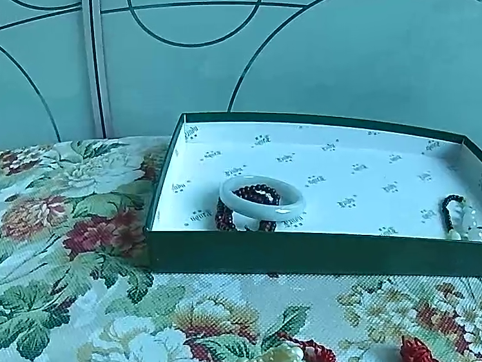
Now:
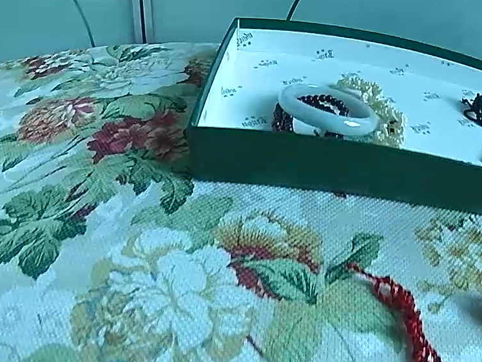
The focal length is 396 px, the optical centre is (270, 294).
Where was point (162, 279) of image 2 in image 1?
[133, 357]
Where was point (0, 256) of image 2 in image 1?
[0, 342]
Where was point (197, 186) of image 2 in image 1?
[156, 278]
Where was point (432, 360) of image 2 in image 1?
out of view
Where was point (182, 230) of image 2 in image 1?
[146, 316]
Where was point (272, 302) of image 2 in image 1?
out of view
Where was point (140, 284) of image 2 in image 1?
out of view
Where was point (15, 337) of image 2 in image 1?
out of view
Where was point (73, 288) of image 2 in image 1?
out of view
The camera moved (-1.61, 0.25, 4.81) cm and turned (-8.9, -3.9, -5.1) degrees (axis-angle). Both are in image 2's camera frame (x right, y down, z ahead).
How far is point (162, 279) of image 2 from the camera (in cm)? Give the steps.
Same point in image 1: (133, 357)
Lens distortion: too large to triangulate
Depth by eye ~ 17.3 cm
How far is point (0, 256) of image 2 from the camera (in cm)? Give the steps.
Same point in image 1: (0, 342)
Lens distortion: too large to triangulate
Depth by eye ~ 17.4 cm
